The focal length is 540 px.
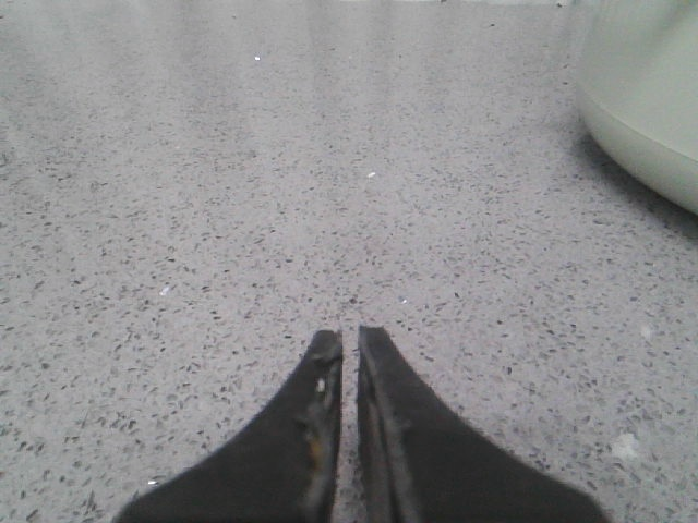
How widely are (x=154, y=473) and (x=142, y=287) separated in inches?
3.06

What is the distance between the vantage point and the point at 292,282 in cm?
20.3

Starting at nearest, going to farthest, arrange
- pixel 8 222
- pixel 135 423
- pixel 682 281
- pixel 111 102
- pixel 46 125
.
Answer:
pixel 135 423 < pixel 682 281 < pixel 8 222 < pixel 46 125 < pixel 111 102

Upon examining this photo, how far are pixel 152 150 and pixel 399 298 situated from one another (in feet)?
0.564

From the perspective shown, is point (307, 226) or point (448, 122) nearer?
point (307, 226)

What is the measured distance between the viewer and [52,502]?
5.26 inches

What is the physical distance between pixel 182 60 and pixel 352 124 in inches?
7.04

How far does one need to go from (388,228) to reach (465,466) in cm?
17.3

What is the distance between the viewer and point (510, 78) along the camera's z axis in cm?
39.5

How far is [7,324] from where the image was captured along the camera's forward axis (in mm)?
184

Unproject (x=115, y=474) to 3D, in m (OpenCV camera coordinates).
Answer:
(-0.060, 0.061, 0.140)

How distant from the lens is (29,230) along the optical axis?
0.229 meters

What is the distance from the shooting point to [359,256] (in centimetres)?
21.7

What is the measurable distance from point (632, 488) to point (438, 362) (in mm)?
60

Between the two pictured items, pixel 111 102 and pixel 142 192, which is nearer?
pixel 142 192

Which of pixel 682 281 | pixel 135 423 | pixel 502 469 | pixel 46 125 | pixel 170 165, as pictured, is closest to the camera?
pixel 502 469

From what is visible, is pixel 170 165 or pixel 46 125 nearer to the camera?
pixel 170 165

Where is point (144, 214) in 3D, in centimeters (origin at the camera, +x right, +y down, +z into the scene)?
(-9.1, -1.1, 24.0)

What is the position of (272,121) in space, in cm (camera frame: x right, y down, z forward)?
(-4.7, -7.2, 32.6)

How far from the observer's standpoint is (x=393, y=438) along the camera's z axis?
71mm

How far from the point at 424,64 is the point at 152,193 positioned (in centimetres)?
25.2

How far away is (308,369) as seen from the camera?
98mm

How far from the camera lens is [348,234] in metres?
0.229
